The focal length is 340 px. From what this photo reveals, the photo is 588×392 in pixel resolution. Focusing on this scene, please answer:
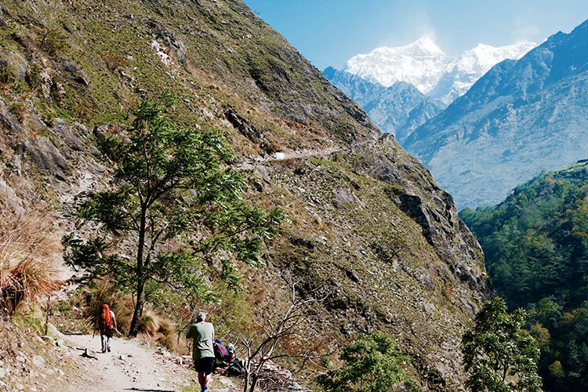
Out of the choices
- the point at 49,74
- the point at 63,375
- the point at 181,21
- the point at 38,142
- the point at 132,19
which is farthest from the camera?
the point at 181,21

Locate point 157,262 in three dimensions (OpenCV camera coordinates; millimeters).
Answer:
(-3775, 1838, 9320)

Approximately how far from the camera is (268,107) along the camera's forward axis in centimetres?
5262

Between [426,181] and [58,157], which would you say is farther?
[426,181]

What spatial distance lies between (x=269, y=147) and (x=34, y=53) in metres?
22.7

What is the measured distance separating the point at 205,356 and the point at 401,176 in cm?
4962

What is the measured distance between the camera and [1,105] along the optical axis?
49.4ft

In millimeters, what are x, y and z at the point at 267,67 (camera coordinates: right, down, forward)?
(-4768, -23270, 60969)

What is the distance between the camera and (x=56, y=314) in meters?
8.95

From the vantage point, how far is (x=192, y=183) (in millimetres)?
9320

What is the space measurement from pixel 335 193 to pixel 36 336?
1339 inches

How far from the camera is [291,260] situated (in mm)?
25219

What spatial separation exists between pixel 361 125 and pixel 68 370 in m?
61.1

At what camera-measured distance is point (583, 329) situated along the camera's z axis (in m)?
78.3

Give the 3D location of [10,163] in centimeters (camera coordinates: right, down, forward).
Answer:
(-1164, -134, 1380)

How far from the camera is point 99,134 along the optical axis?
846 inches

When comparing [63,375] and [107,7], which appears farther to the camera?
[107,7]

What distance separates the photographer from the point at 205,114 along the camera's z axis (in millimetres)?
36500

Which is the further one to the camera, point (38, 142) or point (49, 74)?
point (49, 74)

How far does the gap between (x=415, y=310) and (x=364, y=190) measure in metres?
18.3

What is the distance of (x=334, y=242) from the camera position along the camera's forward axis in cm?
3042

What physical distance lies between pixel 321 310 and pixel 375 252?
1336 cm

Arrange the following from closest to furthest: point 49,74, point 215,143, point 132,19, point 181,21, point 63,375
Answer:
point 63,375
point 215,143
point 49,74
point 132,19
point 181,21
